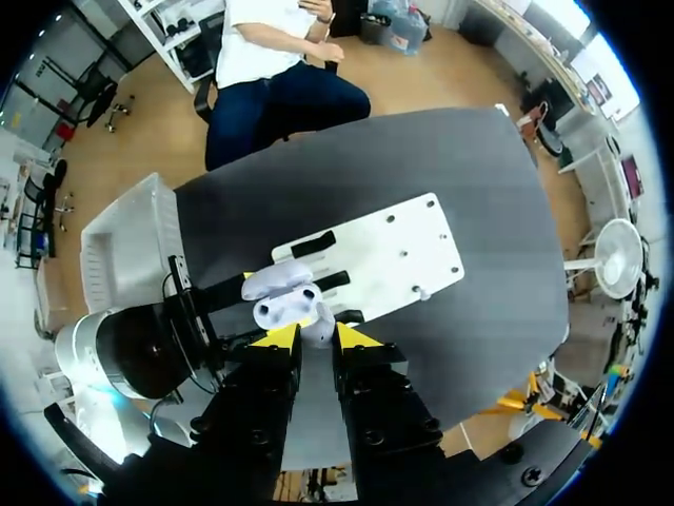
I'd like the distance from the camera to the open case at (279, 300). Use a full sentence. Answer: From where the picture was taken, the open case at (279, 300) is about 5.7in away.
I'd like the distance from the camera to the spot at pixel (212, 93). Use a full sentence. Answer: From where the picture was taken, the spot at pixel (212, 93) is about 47.5in away.
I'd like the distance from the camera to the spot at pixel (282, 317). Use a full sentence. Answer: From where the picture was taken, the spot at pixel (282, 317) is about 5.8in away.
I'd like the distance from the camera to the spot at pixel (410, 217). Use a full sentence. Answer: From where the picture was taken, the spot at pixel (410, 217) is about 13.8in away.
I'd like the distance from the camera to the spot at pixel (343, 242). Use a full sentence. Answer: From where the picture was taken, the spot at pixel (343, 242) is about 13.8in away.
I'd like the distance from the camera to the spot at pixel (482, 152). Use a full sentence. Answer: From where the picture was taken, the spot at pixel (482, 152) is about 14.4in away.
